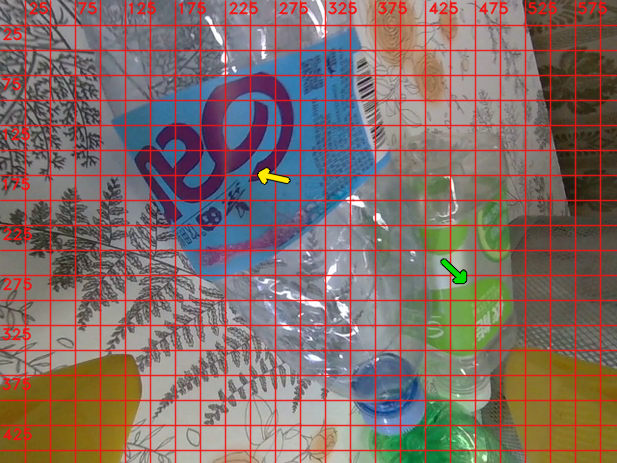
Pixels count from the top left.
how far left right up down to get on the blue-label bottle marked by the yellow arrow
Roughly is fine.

Left 0.01 m, up 0.04 m.

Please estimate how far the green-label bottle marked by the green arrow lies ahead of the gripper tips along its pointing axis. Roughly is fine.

0.07 m.

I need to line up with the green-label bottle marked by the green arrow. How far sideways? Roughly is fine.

Right 0.06 m.

